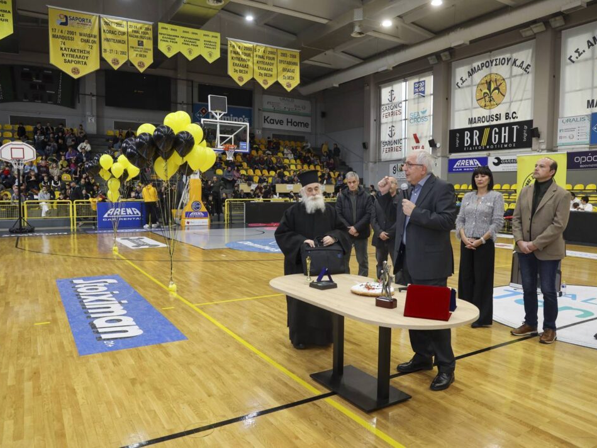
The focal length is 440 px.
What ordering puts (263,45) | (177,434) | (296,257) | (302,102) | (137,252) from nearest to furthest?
(177,434) → (296,257) → (137,252) → (263,45) → (302,102)

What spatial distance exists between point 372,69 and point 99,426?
20.4 m

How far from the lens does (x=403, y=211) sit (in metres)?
3.37

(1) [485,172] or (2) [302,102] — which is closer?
(1) [485,172]

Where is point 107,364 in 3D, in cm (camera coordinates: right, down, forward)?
(-159, 116, 362)

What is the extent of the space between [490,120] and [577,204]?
6417 mm

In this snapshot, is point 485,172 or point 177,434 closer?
point 177,434

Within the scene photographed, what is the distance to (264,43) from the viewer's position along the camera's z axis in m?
20.4

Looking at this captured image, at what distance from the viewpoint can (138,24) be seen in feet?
45.4

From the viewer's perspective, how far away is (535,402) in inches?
117

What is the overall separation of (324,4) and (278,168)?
9083 millimetres

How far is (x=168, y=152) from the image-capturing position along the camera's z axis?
6555mm

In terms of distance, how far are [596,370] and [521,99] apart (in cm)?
1571

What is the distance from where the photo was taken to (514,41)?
16655mm

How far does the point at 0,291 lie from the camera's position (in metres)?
6.21

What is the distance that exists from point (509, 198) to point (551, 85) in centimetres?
425

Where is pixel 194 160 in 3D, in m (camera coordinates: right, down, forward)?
(-2.00, -1.23, 8.41)

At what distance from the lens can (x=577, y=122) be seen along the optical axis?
1512cm

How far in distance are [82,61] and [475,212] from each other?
41.7 ft

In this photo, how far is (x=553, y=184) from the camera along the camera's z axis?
4142 millimetres

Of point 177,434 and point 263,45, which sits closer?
point 177,434

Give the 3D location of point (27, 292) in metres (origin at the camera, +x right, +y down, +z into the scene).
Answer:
(-3.82, 0.96, 6.15)

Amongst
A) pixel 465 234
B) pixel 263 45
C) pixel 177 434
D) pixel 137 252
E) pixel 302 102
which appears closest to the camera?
pixel 177 434
